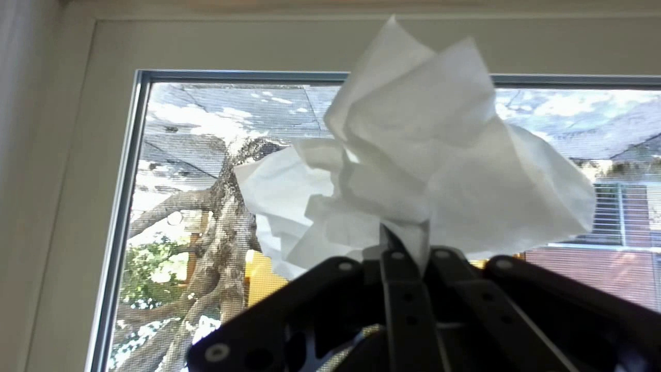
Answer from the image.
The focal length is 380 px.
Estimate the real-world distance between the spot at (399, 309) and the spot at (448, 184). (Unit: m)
0.069
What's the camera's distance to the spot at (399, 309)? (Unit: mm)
93
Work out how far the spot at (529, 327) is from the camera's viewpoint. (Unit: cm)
8.6
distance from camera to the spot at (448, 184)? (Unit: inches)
5.8
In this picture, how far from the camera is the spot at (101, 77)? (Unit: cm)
25.9
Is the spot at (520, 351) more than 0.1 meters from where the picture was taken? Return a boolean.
False
